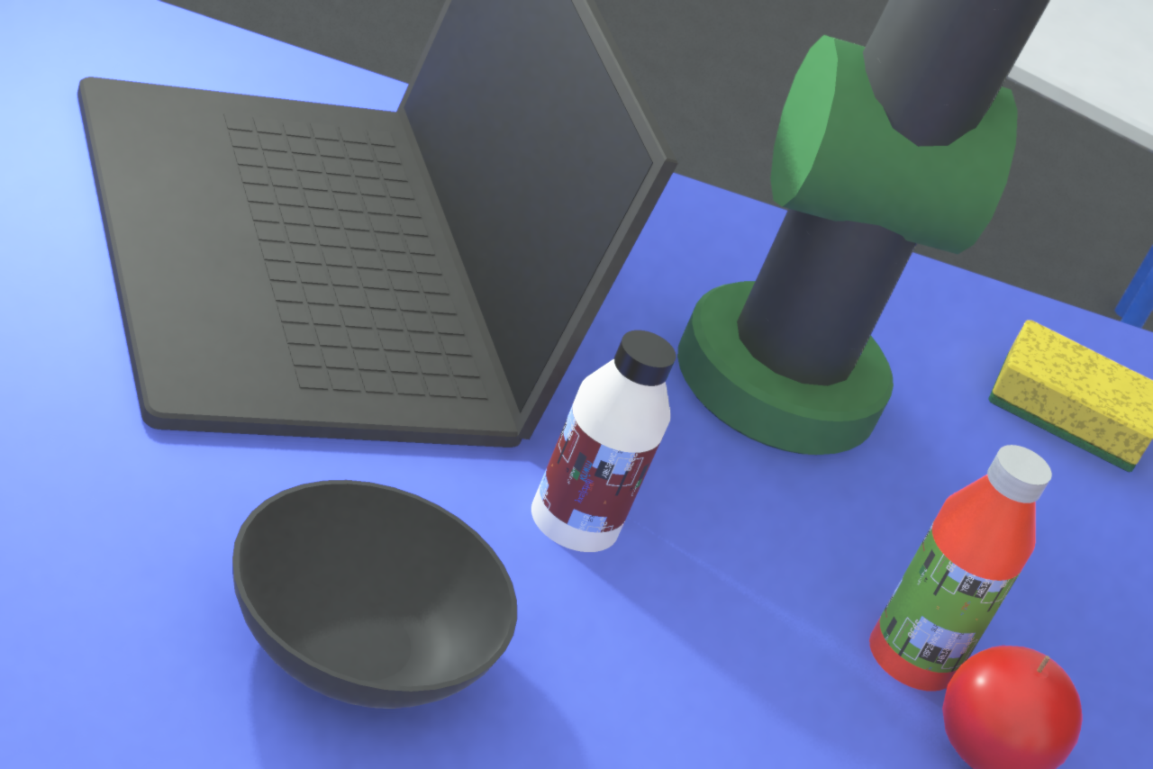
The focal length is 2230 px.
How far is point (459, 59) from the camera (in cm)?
139.8
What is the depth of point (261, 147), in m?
1.394
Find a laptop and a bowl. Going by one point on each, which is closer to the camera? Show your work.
Laptop: pixel (379, 234), depth ≈ 136.0 cm
Bowl: pixel (372, 592), depth ≈ 112.9 cm
Depths: 112.9 < 136.0
Closer: bowl
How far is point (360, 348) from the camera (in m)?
1.269
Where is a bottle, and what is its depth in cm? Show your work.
Location: (961, 573)
Edge pixels: (923, 541), (1008, 590)
Apparent size = √((1008 − 923)² + (590 − 541)²) = 98 px
Physical size ≈ 5.1 cm
Distance from the camera = focal length × physical size / apparent size = 2230 × 5.1 / 98 = 116.1 cm
